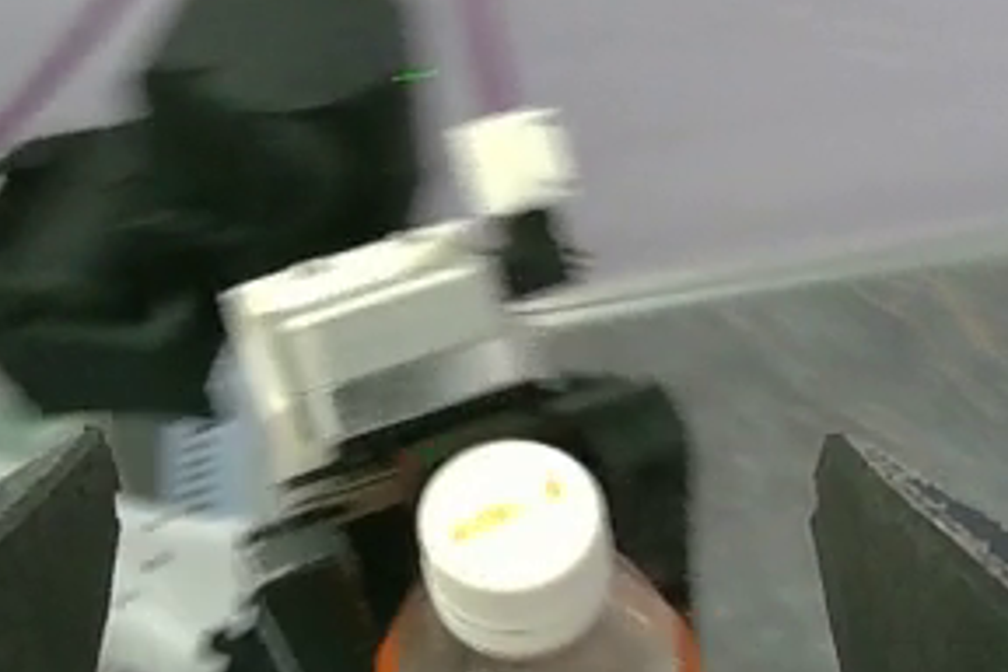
Is the width of the white cap above 2.4 inches? True or false? False
What's the range from the camera to the white cap? Give it in inches. Roughly is fine. Looks like 8 inches.
